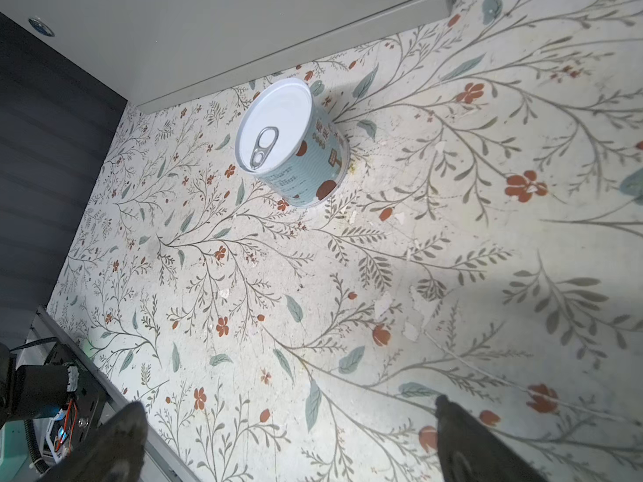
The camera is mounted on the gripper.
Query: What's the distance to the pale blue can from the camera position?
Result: 0.20 meters.
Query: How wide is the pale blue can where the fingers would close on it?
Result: Something like 0.07 meters.
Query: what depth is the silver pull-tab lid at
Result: It's about 0.22 meters away.
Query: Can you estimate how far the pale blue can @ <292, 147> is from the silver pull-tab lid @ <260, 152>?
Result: Looks like 0.03 meters.
